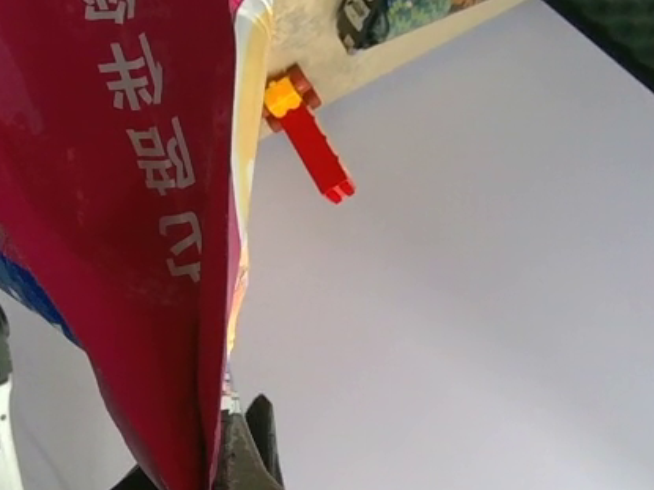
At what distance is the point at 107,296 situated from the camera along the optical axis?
0.101 metres

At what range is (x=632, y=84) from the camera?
35.81 inches

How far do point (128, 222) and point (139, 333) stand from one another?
0.019 meters

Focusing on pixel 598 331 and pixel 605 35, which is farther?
pixel 598 331

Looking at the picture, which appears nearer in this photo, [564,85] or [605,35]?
[605,35]

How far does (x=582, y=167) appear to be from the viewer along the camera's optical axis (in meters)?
0.889

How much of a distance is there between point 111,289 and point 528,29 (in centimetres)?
90.6

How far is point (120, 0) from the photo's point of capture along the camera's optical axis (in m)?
0.109

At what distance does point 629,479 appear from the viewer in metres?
0.824

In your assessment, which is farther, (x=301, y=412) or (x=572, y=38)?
(x=572, y=38)

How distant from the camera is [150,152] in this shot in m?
0.108

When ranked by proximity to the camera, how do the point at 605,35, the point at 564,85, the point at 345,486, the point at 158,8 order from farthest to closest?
1. the point at 564,85
2. the point at 345,486
3. the point at 605,35
4. the point at 158,8

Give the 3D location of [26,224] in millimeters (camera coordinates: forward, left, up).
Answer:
(105, 49, 3)

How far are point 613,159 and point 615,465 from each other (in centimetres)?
37.3

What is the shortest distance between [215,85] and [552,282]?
2.669ft

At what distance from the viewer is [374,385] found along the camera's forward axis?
832 mm

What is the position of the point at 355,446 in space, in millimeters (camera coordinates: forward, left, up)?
(818, -33, -246)

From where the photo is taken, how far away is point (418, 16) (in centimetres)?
63.1

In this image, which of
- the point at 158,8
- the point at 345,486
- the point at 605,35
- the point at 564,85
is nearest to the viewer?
the point at 158,8

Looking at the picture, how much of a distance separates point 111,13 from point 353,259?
75.3 cm

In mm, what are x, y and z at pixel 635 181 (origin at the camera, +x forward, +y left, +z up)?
(888, -377, 75)

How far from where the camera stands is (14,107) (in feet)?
0.369

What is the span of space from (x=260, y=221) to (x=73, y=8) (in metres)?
0.751
